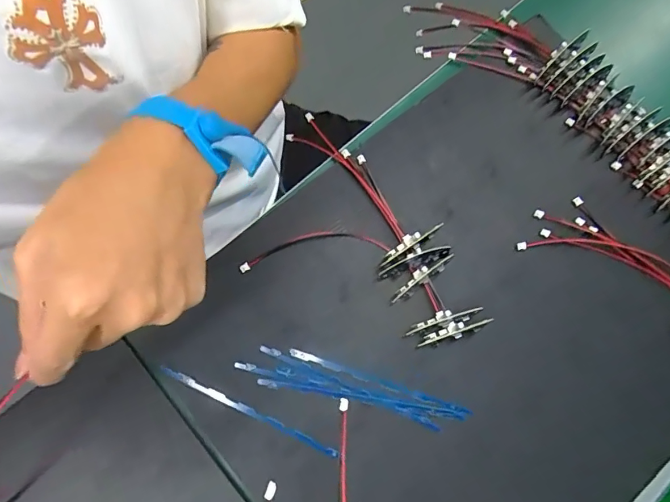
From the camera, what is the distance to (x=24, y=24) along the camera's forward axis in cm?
20.9

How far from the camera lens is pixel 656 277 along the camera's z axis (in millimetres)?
394

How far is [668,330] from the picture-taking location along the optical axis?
0.387m

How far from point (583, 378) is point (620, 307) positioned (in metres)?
0.068

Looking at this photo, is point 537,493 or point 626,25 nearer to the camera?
point 537,493

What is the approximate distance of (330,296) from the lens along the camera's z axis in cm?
38.8

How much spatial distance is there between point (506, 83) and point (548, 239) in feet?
0.544

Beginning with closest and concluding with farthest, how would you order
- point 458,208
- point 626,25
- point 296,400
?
point 296,400 → point 458,208 → point 626,25

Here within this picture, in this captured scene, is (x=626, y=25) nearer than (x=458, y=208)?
No

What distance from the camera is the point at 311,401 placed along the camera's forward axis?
0.361 meters

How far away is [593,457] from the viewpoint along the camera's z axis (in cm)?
36.4

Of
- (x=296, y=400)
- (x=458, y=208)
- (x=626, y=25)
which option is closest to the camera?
(x=296, y=400)

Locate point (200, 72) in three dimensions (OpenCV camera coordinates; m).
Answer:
(-0.098, -0.129, 0.328)

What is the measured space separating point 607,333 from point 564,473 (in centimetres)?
12.0

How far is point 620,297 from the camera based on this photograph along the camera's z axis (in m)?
0.387

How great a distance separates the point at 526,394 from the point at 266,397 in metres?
0.223

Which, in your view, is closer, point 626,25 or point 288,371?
point 288,371

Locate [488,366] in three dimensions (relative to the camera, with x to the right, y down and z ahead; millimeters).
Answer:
(136, 102, 400)

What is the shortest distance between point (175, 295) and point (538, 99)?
39.4cm

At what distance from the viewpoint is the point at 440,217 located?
15.94 inches

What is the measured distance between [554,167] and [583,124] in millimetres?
51

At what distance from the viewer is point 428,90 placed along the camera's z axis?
17.29 inches

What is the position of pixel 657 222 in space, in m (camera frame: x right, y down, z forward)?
(0.303, -0.026, 0.425)
